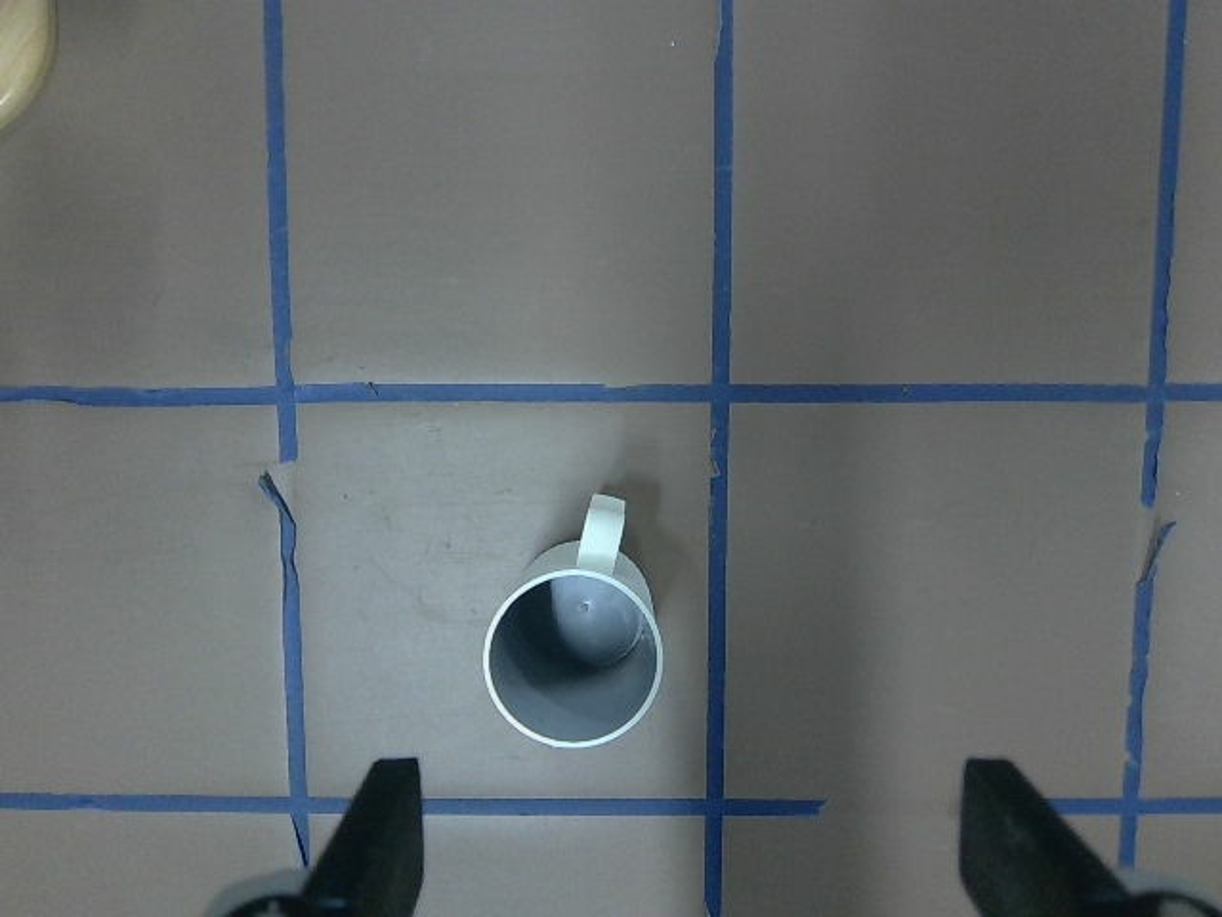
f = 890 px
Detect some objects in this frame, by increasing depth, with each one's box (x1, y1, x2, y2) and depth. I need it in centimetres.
1. blue tape: [705, 0, 733, 917]; 48.4 cm
2. blue tape: [0, 386, 277, 407]; 49.3 cm
3. blue tape: [1117, 522, 1174, 867]; 50.5 cm
4. white mug: [483, 495, 663, 747]; 50.6 cm
5. blue tape: [260, 474, 309, 865]; 50.7 cm
6. blue tape: [1048, 797, 1125, 816]; 51.3 cm

